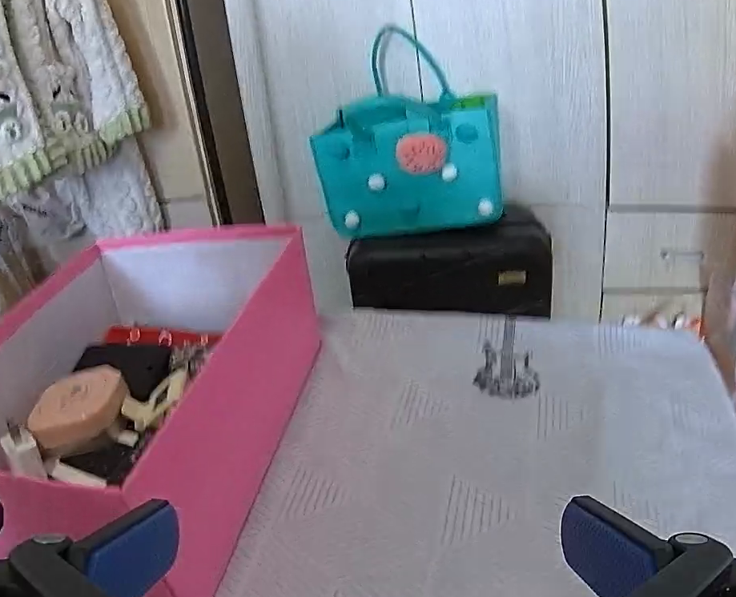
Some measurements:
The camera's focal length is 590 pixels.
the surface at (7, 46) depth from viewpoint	91.4 cm
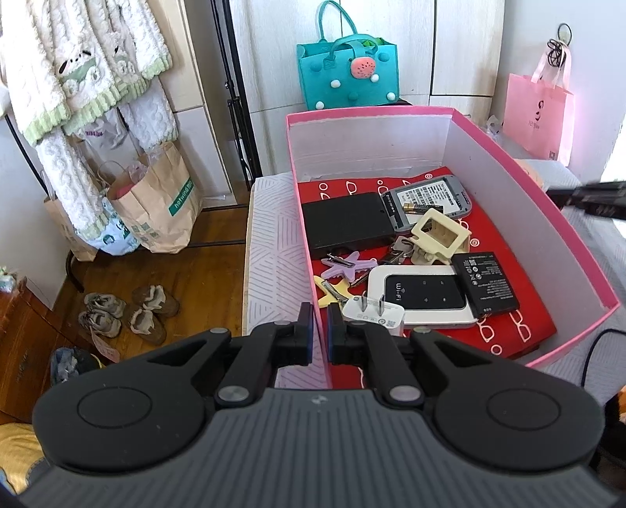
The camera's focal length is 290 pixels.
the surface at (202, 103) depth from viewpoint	100.8 cm
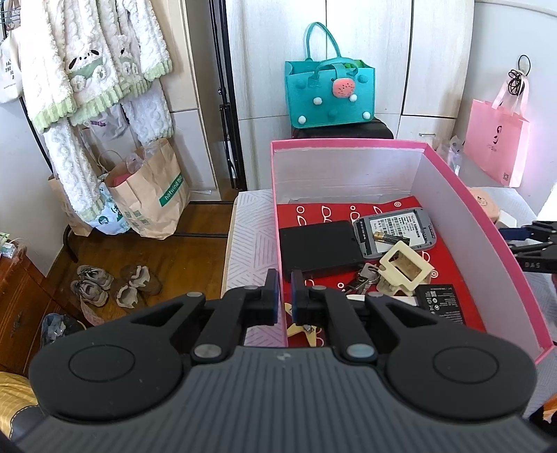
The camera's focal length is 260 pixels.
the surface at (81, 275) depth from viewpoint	97.7 cm
